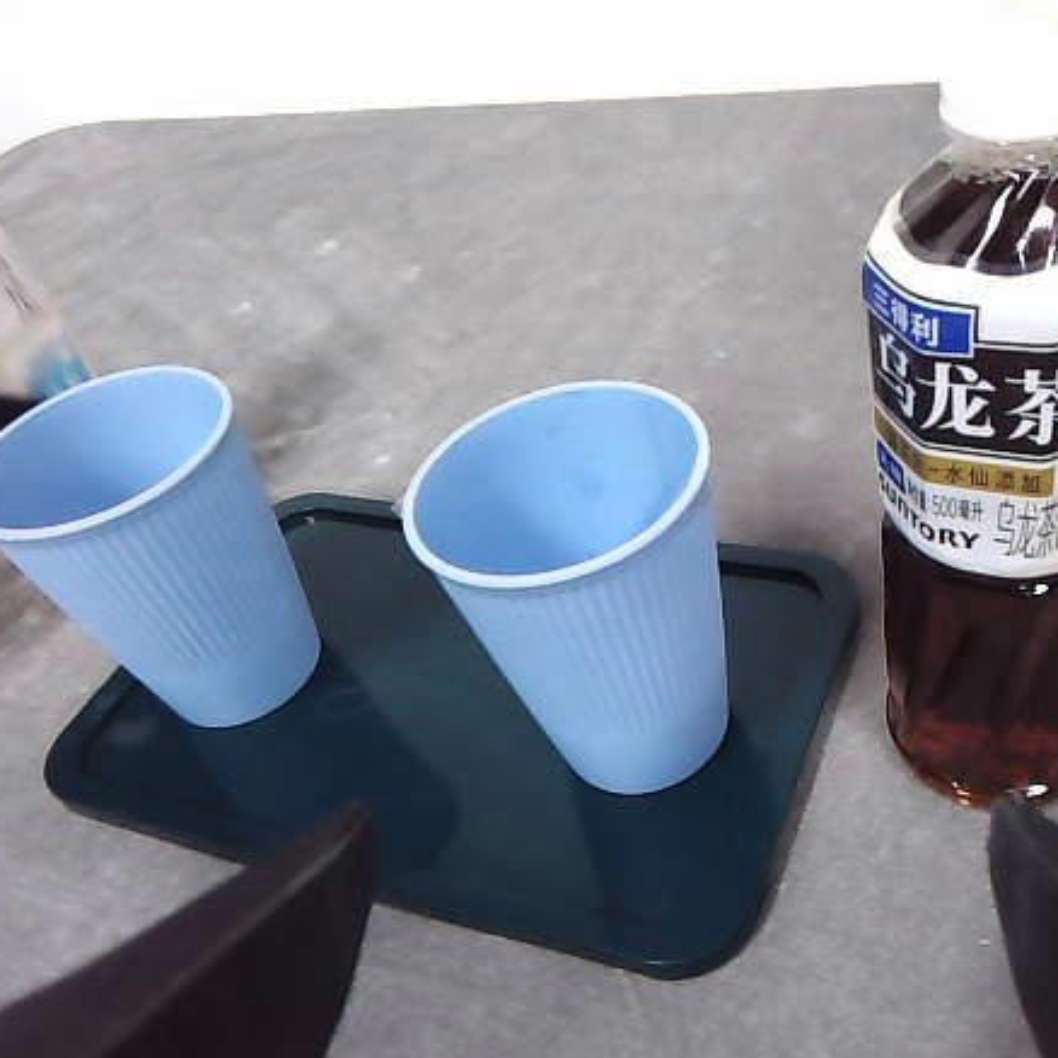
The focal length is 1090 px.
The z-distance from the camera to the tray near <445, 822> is 13 in.
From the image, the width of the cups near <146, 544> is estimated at 3 in.
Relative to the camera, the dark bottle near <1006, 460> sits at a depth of 9 in.
